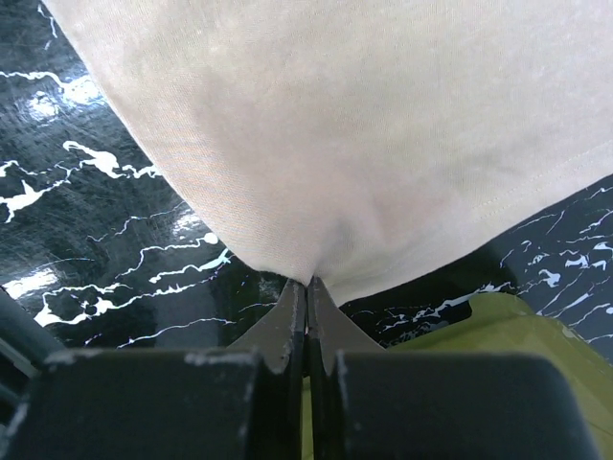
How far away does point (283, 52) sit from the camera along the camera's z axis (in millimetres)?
142

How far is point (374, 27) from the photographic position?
143mm

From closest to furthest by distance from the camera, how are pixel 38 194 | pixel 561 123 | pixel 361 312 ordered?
pixel 38 194, pixel 561 123, pixel 361 312

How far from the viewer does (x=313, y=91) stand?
0.153 meters

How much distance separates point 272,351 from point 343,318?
0.089 feet

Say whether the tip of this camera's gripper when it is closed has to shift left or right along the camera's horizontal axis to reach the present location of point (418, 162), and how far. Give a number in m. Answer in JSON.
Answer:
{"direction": "right", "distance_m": 0.053}

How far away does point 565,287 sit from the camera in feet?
0.831

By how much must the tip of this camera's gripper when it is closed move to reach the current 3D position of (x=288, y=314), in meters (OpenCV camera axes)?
(-0.004, 0.002, -0.048)

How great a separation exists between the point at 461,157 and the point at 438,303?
3.91 inches

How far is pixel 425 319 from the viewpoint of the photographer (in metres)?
0.244

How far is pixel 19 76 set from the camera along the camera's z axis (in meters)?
0.133

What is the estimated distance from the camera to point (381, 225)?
0.192 m

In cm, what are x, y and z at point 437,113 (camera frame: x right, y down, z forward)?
(5.7, -5.4, 16.9)

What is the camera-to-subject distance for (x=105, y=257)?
0.586 ft

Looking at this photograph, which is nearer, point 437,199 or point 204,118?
point 204,118

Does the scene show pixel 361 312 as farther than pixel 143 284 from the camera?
Yes

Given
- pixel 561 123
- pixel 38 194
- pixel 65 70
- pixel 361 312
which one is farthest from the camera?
pixel 361 312

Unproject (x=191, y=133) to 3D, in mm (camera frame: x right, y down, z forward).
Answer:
(-48, -40, 151)

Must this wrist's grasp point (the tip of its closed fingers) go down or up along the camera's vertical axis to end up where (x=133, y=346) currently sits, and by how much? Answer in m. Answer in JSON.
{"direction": "down", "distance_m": 0.045}

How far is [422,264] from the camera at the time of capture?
21.6cm

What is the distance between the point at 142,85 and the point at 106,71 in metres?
0.013

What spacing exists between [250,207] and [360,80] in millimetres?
72

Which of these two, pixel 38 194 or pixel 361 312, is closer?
pixel 38 194

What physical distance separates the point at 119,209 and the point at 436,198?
152 millimetres

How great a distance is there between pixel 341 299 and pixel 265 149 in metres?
0.100

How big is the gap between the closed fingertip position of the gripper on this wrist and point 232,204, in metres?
0.052

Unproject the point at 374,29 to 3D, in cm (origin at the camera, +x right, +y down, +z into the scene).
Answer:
(2.5, -7.9, 14.4)
